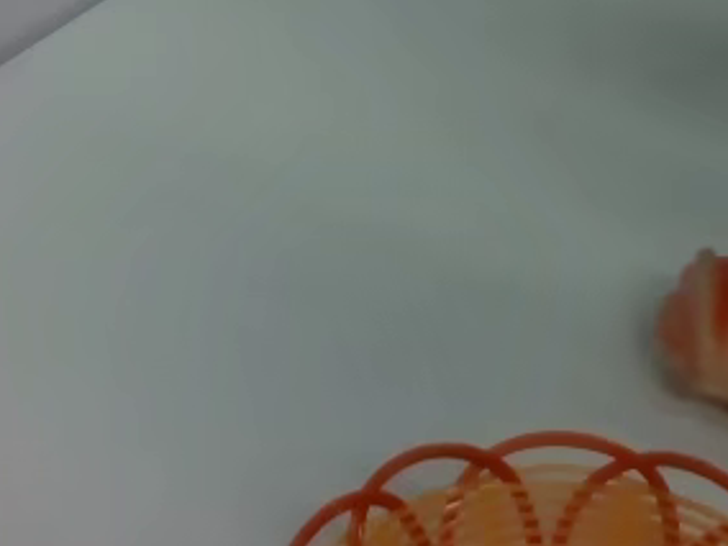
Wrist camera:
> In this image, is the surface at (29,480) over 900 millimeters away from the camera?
Nope.
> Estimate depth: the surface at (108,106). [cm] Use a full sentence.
In this image, the depth of the surface at (108,106) is roughly 58.7 centimeters.
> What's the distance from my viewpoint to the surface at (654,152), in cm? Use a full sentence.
The camera is separated from the surface at (654,152) by 61.5 centimeters.
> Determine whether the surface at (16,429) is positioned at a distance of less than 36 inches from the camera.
Yep.
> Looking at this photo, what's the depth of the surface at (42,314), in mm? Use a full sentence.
The z-distance from the camera to the surface at (42,314) is 488 millimeters.
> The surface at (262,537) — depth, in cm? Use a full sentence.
From the viewpoint of this photo, the surface at (262,537) is 43.0 centimeters away.
